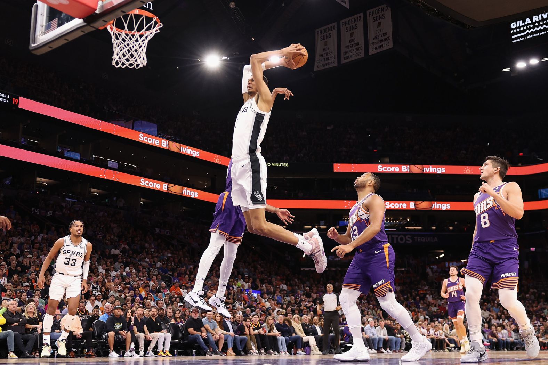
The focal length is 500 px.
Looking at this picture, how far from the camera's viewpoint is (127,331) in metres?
12.9

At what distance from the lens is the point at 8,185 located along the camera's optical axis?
24.1 meters

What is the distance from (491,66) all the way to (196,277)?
2860cm

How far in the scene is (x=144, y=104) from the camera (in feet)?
108

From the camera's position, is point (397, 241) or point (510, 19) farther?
point (397, 241)

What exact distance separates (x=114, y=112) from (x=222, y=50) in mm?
6754

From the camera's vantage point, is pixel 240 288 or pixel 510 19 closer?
pixel 510 19

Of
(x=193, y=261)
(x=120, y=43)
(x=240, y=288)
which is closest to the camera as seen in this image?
(x=120, y=43)

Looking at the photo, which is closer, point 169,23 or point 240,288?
point 240,288

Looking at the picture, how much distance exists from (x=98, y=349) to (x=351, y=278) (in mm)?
8838

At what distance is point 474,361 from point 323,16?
2235 centimetres

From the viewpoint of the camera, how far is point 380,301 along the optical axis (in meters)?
6.34

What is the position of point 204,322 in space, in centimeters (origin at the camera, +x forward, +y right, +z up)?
(1411, -196, -394)

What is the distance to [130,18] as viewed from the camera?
1791cm

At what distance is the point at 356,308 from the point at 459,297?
7.52 meters

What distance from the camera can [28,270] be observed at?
15703mm

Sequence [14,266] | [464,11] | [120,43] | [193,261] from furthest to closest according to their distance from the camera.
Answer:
[193,261] → [14,266] → [120,43] → [464,11]

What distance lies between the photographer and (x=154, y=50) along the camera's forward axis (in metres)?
27.9

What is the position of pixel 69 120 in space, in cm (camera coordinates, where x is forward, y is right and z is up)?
(2464, -1002, 306)

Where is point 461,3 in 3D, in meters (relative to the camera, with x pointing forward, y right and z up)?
(8.48, 3.17, 3.02)

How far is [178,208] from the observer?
3344cm

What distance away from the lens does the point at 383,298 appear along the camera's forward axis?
6297 millimetres

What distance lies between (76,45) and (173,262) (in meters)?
15.6
